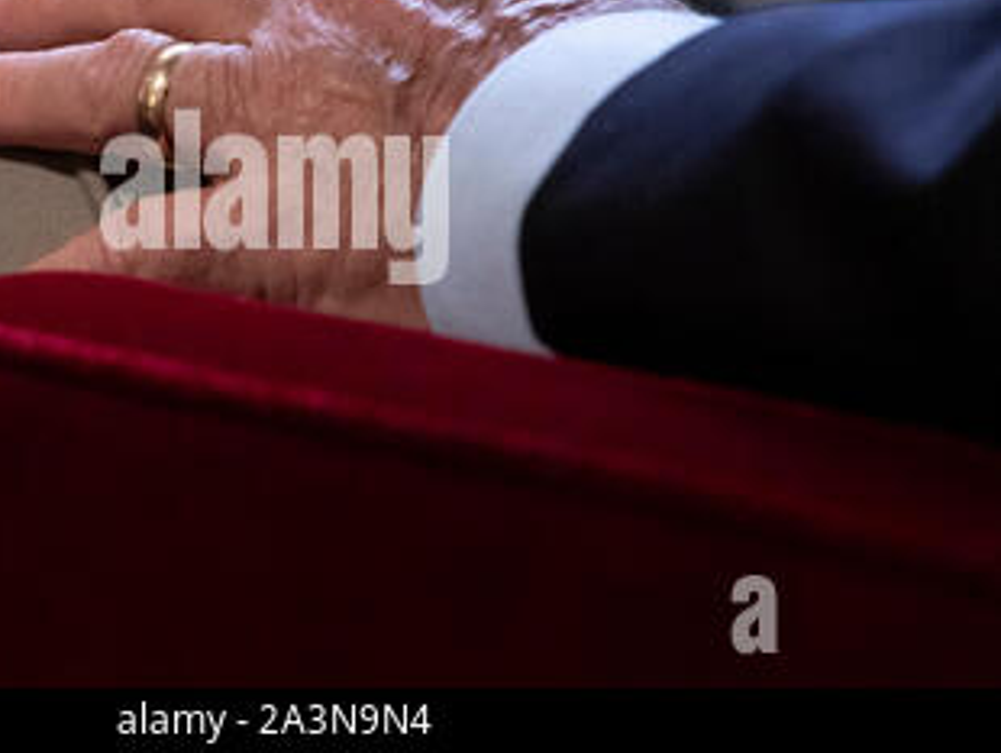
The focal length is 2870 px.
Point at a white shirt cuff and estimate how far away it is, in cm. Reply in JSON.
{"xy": [524, 156], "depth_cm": 58.0}
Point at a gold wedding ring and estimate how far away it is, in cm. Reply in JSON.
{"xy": [159, 92], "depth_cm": 66.1}
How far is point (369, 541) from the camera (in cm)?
50.1
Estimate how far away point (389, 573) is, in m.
0.501
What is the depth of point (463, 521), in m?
0.497
